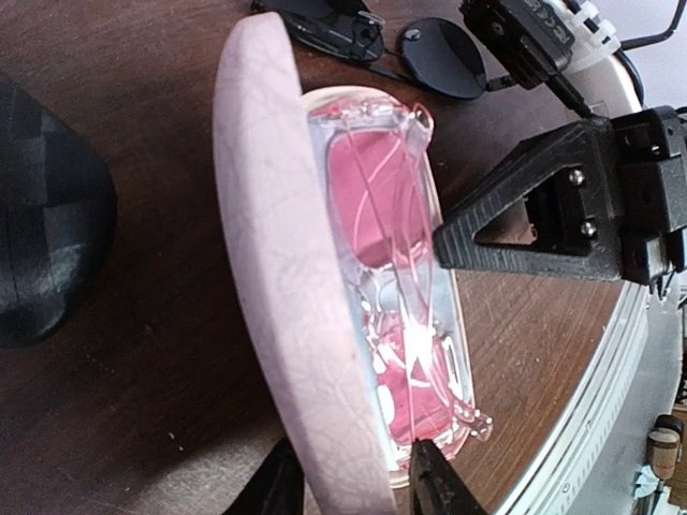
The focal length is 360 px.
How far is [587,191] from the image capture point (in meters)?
0.120

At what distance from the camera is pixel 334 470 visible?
6.1 centimetres

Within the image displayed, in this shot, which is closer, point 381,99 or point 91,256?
point 91,256

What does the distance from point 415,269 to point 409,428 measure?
6.2 cm

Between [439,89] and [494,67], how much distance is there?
7.6cm

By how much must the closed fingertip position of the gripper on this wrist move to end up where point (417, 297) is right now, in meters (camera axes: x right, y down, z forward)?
(0.023, -0.042, 0.040)

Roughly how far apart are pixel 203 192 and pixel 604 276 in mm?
158

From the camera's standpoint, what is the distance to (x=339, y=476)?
61 mm

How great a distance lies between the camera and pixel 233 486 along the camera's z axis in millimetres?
115

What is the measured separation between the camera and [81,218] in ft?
0.234

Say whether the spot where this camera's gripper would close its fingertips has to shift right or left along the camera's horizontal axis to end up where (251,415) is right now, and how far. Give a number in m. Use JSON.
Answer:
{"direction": "left", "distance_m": 0.038}

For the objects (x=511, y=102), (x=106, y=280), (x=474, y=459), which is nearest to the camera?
(x=106, y=280)

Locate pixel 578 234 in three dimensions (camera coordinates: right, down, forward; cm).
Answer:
(9.3, -1.4, 13.0)

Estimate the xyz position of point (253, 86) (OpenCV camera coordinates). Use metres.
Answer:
(-0.017, -0.030, 0.054)

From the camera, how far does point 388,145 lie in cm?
12.7

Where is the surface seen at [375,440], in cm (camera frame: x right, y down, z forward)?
(0.4, 3.2, 6.1)

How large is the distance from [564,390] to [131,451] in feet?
0.937

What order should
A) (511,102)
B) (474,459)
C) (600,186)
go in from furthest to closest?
(511,102) > (474,459) > (600,186)

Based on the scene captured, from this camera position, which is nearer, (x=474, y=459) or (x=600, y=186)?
(x=600, y=186)

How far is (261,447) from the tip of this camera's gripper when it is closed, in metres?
0.048

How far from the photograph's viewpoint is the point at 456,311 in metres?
0.145

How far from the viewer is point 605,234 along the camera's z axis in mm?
121

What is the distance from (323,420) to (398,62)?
168 millimetres

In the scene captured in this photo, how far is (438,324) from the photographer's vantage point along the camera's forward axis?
139 mm

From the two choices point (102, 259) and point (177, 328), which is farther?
point (177, 328)

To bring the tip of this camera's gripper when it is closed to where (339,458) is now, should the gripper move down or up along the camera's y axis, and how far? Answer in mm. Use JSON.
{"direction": "up", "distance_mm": 18}

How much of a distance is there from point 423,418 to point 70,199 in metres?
0.140
